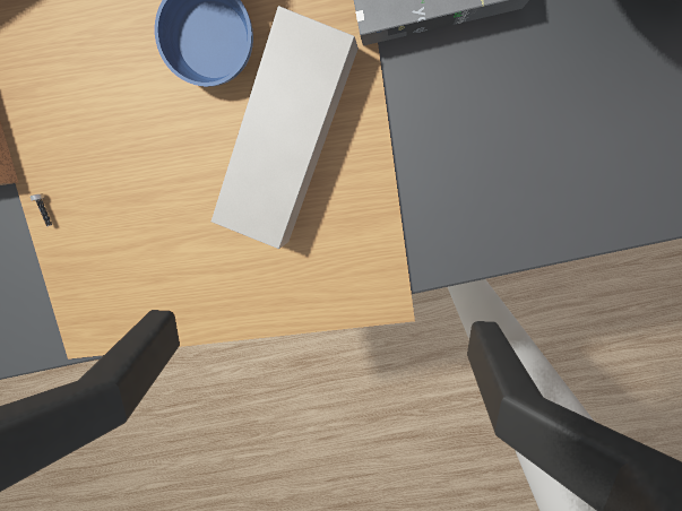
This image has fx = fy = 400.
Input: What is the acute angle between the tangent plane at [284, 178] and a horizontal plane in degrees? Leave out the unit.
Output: 0
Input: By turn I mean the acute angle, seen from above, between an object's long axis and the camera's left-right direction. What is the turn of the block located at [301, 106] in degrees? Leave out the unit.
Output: 69
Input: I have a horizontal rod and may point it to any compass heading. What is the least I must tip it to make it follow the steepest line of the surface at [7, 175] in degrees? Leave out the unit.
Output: 90
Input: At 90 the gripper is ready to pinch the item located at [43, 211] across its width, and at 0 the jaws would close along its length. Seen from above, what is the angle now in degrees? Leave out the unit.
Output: 72
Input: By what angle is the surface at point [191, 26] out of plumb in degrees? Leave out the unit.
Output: 90
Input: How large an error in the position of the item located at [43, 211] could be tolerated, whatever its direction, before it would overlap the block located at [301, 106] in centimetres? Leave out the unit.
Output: 11.9
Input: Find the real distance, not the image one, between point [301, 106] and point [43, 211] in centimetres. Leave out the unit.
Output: 19.1
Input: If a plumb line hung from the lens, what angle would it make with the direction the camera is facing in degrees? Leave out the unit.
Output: 15
